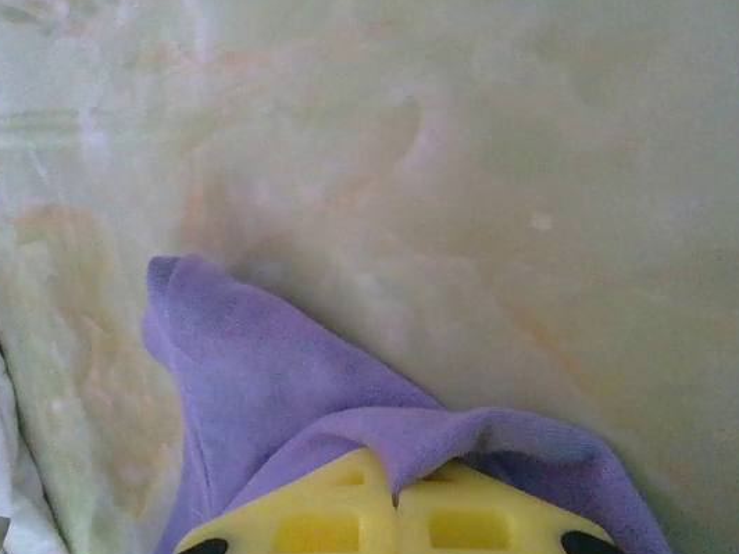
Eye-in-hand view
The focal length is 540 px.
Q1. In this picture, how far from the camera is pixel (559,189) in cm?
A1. about 7.4 cm

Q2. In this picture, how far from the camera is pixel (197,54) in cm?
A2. about 12.1 cm

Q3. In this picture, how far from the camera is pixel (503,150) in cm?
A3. about 7.8 cm

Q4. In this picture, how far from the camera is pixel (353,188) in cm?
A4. about 9.9 cm

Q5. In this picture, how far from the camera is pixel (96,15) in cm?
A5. about 14.7 cm

